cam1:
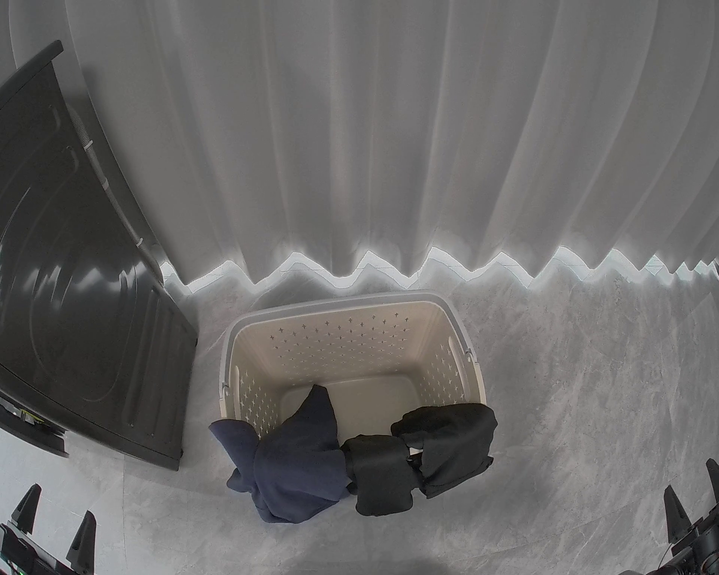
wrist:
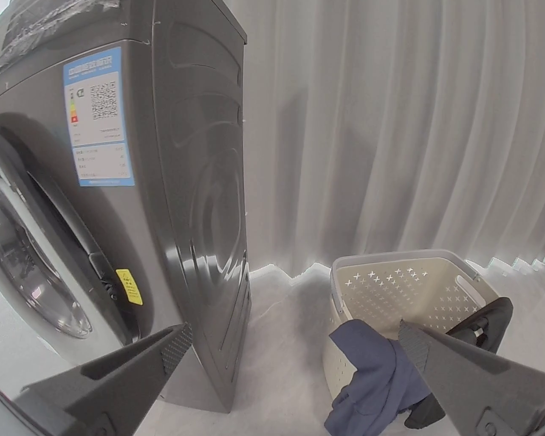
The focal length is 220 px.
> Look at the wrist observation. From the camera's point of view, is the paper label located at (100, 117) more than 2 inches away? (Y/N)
Y
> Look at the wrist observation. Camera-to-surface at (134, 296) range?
around 9.2 inches
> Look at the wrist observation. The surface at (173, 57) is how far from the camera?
around 6.8 inches
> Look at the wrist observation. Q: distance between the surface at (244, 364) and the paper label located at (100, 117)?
around 26.9 inches
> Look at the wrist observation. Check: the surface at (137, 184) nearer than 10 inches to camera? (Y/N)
Y
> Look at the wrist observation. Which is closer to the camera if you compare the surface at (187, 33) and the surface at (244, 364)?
the surface at (187, 33)
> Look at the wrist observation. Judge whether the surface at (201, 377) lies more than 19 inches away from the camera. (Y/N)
N
